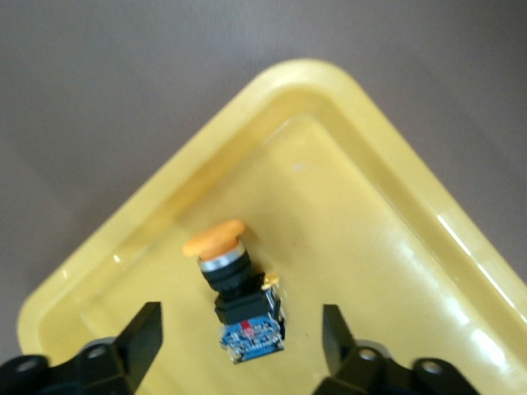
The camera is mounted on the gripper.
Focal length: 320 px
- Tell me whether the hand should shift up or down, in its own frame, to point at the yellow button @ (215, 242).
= up
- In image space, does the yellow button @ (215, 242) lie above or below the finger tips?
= above
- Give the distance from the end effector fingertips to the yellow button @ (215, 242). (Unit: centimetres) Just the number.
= 4.5
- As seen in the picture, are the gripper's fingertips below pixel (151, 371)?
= no
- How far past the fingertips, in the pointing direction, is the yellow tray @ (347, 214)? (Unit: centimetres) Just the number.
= 4.0
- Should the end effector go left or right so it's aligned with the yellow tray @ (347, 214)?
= right
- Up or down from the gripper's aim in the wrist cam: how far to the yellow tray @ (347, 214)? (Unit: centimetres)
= 4.6 up
